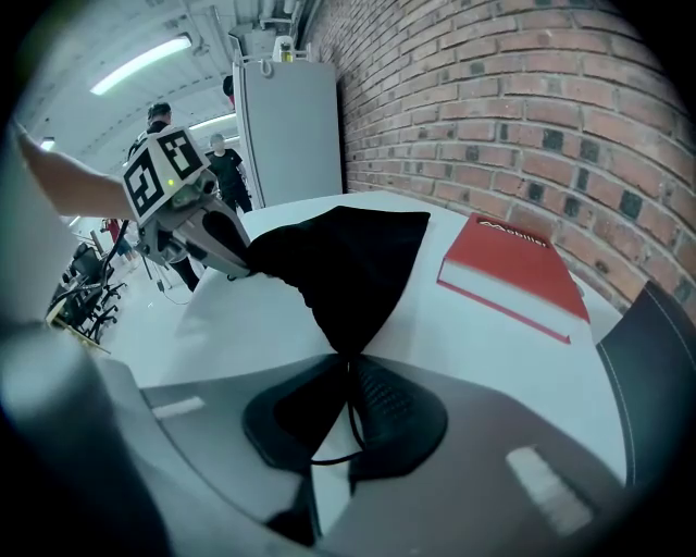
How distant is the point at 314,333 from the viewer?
0.131 m

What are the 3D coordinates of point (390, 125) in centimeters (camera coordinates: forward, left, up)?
(50.6, -16.0, 59.0)

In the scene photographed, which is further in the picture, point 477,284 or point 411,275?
point 411,275

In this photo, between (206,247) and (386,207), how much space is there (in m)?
0.436

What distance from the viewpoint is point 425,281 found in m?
0.176

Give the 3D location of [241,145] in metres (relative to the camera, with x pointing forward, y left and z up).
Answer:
(0.619, 0.557, 0.667)

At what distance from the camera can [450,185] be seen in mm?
398

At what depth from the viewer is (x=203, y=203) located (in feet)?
0.516

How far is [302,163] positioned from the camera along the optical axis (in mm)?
798

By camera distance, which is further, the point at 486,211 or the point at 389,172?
the point at 389,172

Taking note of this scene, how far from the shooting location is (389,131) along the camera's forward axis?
1.715ft

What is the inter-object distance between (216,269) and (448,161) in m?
0.582

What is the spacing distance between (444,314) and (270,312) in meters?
0.166

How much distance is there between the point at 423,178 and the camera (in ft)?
1.580

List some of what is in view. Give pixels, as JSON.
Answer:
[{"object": "drawstring", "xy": [352, 422]}]

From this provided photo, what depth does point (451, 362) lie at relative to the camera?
0.327ft

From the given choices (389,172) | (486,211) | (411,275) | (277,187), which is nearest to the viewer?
(411,275)

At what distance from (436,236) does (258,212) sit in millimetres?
580
